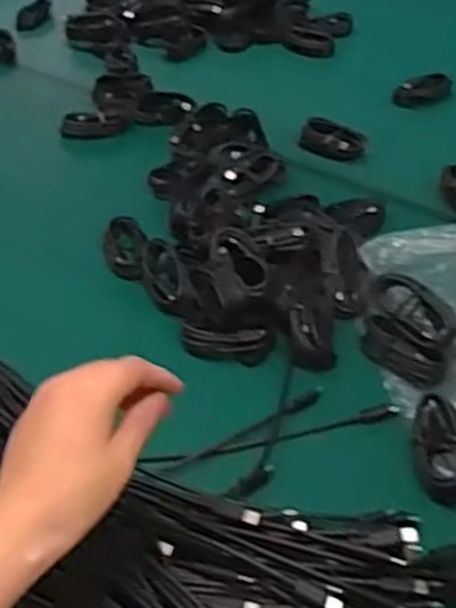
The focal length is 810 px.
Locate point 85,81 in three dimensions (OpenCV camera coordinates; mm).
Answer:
(-182, -285, 1015)

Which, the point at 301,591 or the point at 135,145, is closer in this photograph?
the point at 301,591

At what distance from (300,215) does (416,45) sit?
1.323 feet

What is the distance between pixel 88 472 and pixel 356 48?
2.634 feet

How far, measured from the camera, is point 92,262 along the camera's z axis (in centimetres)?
81.5

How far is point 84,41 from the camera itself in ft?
3.489

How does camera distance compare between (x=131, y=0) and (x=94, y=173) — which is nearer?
(x=94, y=173)

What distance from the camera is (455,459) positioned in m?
0.575

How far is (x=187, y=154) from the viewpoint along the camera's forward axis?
865 millimetres

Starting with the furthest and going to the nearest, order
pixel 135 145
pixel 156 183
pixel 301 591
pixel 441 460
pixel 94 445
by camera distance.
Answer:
1. pixel 135 145
2. pixel 156 183
3. pixel 441 460
4. pixel 301 591
5. pixel 94 445

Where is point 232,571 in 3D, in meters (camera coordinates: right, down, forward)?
(0.002, 0.153, 0.482)

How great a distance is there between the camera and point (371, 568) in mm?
494

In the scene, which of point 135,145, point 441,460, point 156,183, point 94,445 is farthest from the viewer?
point 135,145

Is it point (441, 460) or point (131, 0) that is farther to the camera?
point (131, 0)

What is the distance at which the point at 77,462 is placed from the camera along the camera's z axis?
0.398 m

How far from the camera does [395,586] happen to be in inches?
19.22

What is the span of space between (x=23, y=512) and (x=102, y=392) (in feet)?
0.238

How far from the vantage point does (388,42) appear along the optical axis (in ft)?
3.404

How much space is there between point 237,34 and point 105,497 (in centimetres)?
79.4

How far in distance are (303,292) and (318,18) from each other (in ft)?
1.888

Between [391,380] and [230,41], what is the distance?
23.22 inches

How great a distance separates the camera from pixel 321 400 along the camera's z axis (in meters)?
0.625

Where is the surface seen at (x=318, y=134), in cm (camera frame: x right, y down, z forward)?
(9.7, -18.3, 87.4)
